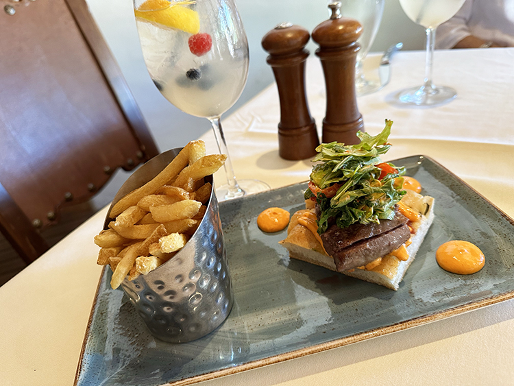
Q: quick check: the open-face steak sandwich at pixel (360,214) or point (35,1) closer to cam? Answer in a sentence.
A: Of the open-face steak sandwich at pixel (360,214) and point (35,1), nearest the camera position is the open-face steak sandwich at pixel (360,214).
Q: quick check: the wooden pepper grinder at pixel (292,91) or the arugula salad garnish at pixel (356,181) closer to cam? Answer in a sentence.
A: Of the wooden pepper grinder at pixel (292,91) and the arugula salad garnish at pixel (356,181), nearest the camera position is the arugula salad garnish.
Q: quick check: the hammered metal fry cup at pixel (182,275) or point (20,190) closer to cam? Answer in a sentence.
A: Of the hammered metal fry cup at pixel (182,275) and point (20,190), nearest the camera position is the hammered metal fry cup at pixel (182,275).
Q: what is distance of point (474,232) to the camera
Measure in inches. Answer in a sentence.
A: Measured from the camera, point (474,232) is 15.2 in away.
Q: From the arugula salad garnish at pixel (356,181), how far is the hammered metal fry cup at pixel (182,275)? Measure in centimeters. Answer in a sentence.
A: As the crow flies, the arugula salad garnish at pixel (356,181) to the hammered metal fry cup at pixel (182,275) is 14.8 cm.
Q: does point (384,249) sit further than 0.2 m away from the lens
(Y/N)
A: Y
